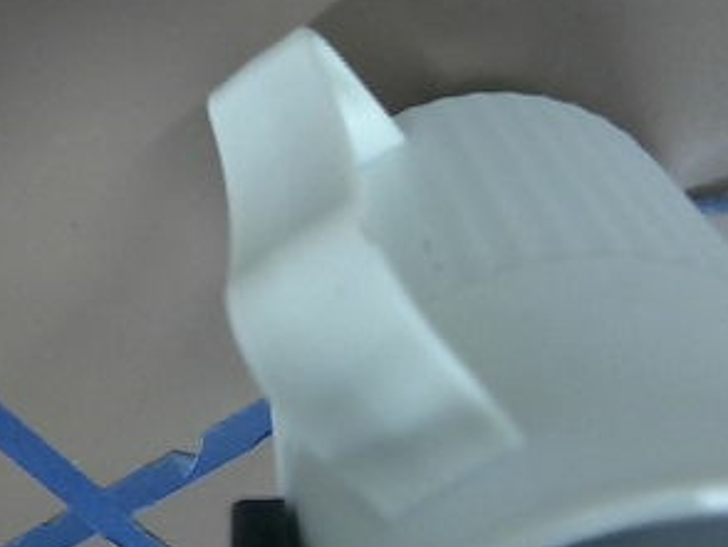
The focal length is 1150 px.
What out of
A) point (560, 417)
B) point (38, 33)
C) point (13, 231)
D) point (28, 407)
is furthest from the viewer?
point (28, 407)

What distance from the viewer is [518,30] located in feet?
0.634

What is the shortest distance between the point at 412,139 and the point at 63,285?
0.261ft

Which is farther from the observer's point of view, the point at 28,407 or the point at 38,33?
the point at 28,407

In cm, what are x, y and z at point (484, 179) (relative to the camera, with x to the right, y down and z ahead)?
(1.8, -1.4, 17.5)

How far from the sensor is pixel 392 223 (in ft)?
0.542

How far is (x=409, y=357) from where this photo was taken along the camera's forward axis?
0.421 feet

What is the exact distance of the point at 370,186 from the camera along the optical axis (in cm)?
17.5

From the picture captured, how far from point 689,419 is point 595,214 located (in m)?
0.044

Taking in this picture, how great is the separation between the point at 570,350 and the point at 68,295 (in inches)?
4.63

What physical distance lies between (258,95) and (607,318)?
0.065 m

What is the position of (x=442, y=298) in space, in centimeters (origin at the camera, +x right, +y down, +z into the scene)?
(1.0, 0.3, 14.9)

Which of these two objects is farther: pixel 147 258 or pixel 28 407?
pixel 28 407

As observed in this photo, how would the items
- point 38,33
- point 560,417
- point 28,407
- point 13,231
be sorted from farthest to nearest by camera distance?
point 28,407 > point 13,231 > point 38,33 > point 560,417

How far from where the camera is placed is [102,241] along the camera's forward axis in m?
0.216

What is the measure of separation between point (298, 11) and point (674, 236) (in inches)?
2.72

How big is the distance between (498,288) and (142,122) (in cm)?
8.1

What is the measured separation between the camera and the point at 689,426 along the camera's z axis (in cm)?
13.3

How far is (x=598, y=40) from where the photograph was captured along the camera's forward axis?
7.68 inches

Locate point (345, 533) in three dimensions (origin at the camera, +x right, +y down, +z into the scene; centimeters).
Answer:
(-0.2, 2.9, 13.3)

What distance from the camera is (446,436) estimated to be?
0.127 meters

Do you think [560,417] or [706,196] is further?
[706,196]

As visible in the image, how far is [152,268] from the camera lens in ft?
0.723
